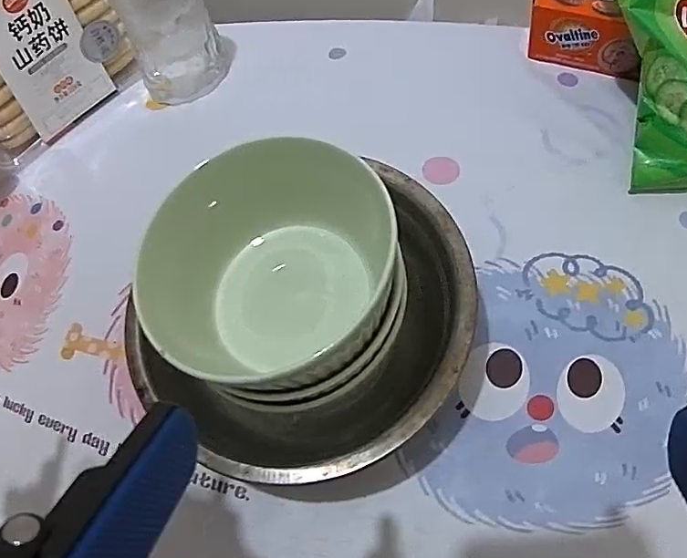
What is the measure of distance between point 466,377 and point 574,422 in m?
0.064

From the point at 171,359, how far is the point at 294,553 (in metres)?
0.131

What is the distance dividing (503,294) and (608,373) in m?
0.077

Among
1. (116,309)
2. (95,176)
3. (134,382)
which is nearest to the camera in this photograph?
(134,382)

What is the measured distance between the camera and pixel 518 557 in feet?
0.815

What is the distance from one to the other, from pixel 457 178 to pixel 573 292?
0.359ft

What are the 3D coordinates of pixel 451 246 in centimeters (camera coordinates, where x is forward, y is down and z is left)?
(27.4, -1.6, -5.3)

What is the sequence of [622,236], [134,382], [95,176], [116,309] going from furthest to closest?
[95,176] > [116,309] > [622,236] > [134,382]

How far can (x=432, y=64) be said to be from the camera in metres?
0.421

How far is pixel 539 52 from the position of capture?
398 millimetres

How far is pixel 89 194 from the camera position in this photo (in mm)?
416

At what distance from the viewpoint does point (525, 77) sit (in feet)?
1.305

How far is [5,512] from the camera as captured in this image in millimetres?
302

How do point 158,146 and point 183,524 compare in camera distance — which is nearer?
point 183,524

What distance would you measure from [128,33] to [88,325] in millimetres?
225

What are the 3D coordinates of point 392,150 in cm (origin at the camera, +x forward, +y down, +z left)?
(38.3, -8.9, -3.3)

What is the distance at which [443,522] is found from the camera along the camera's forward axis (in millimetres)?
264

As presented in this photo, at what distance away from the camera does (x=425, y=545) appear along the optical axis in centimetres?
26.0

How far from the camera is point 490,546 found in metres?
0.254

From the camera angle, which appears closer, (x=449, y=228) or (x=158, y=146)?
(x=449, y=228)

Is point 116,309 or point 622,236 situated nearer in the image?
point 622,236

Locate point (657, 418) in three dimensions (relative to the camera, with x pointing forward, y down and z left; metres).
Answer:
(0.265, 0.080, -0.168)

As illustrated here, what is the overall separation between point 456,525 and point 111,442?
0.679ft
